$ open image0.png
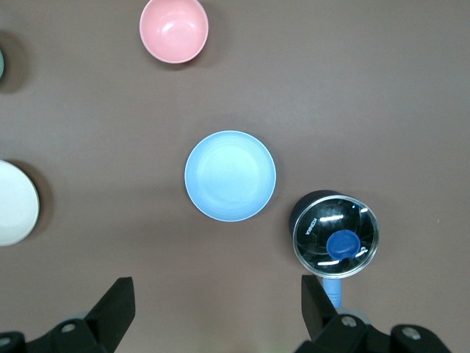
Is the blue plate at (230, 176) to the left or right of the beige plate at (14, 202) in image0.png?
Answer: Right.
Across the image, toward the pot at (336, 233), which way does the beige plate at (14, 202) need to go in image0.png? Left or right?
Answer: Right.
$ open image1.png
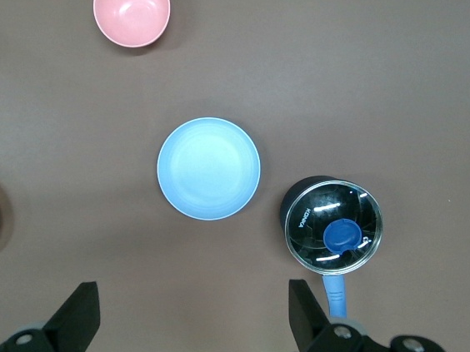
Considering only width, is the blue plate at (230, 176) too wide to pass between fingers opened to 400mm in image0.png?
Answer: Nope.
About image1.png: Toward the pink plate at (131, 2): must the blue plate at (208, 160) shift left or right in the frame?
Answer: Left.
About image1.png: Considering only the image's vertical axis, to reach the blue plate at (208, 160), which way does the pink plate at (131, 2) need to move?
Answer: Down.
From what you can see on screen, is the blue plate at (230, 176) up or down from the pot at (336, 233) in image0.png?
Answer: Up.
